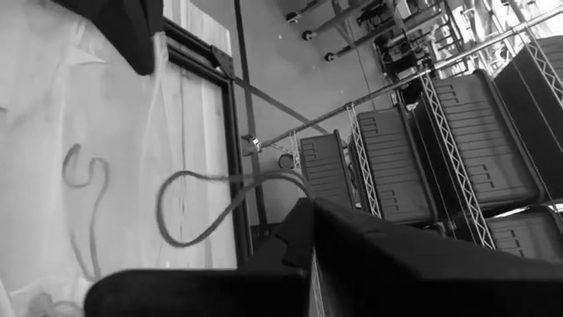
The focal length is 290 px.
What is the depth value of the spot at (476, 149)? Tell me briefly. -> 41.1 inches or so.
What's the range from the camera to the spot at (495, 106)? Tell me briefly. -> Looks like 43.3 inches.
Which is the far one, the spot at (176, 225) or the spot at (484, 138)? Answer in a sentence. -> The spot at (484, 138) is more distant.
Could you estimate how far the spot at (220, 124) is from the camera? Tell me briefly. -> Somewhere near 22.3 inches.
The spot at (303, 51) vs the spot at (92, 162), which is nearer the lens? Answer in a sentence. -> It looks like the spot at (92, 162) is nearer.
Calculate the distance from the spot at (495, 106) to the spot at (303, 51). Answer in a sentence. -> It's about 93.9 inches.
